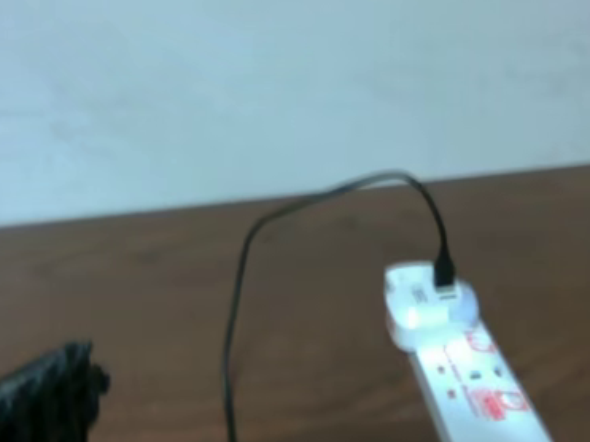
the spot at pixel (x=177, y=145) depth from viewpoint: 63 cm.
the spot at pixel (x=376, y=45) to the spot at pixel (x=205, y=283) dist: 33 cm.
distance between the spot at pixel (x=336, y=69) and the spot at pixel (x=312, y=143): 10 cm.
viewer distance to the spot at pixel (x=336, y=69): 59 cm.
the spot at pixel (x=584, y=296) z distance from camera: 45 cm.
more distant of the spot at pixel (x=205, y=283) / the spot at pixel (x=312, y=143): The spot at pixel (x=312, y=143).
the spot at pixel (x=376, y=45) distance to camera: 58 cm.
the spot at pixel (x=264, y=232) depth (from camera): 60 cm.
